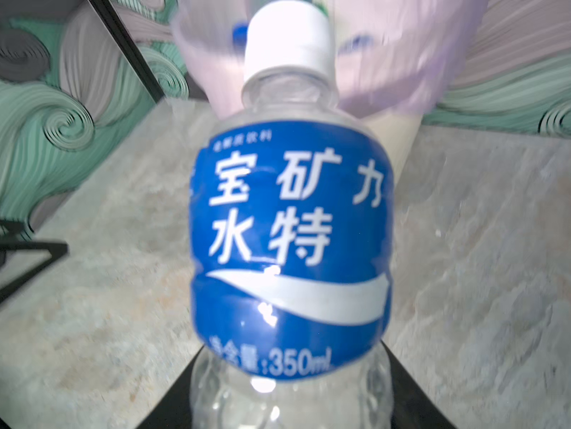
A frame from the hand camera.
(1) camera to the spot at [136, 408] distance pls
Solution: 33.9 cm
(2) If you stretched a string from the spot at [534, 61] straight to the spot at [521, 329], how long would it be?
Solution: 41.1 cm
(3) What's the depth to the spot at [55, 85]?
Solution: 57.5 cm
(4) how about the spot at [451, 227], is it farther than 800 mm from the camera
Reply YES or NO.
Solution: NO
